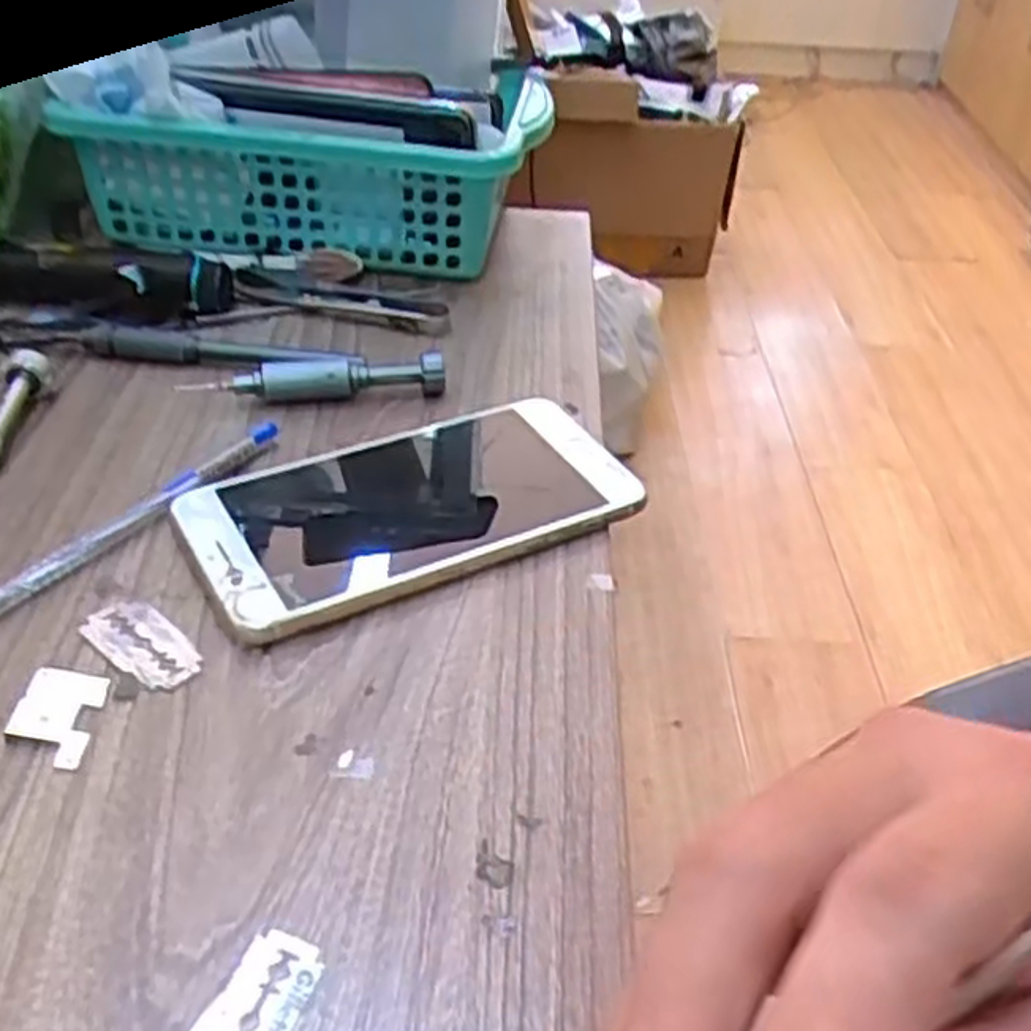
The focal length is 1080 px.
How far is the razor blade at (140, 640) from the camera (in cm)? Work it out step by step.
Endpoints: (101, 608), (185, 683)
Physical size: about 3.4 cm
Size in the image = sqrt((185 - 101)^2 + (683 - 608)^2) = 113 px
Depth = focal length * physical size / size in the image = 1080 * 3.4 / 113 = 32.5 cm
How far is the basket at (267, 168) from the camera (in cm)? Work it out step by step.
Endpoints: (51, 133), (553, 100)
Physical size: about 25.3 cm
Size in the image = sqrt((553 - 51)^2 + (133 - 100)^2) = 503 px
Depth = focal length * physical size / size in the image = 1080 * 25.3 / 503 = 54.3 cm
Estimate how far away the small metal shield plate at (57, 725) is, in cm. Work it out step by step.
Endpoints: (94, 675), (56, 769)
Physical size: about 2.9 cm
Size in the image = sqrt((94 - 56)^2 + (769 - 675)^2) = 101 px
Depth = focal length * physical size / size in the image = 1080 * 2.9 / 101 = 31.0 cm
